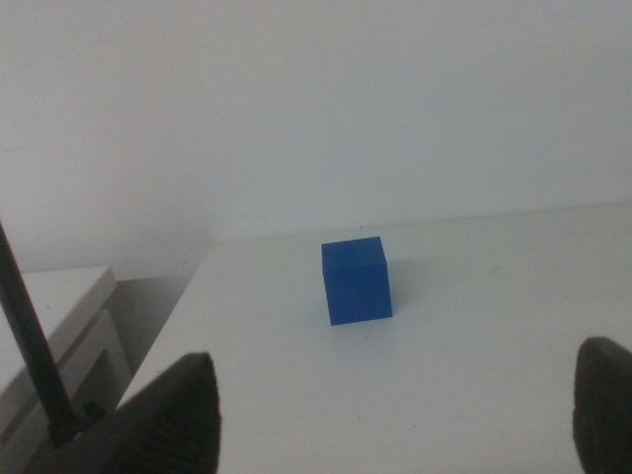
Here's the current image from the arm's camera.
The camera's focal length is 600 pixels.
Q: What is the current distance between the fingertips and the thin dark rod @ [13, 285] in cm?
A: 40.6 cm
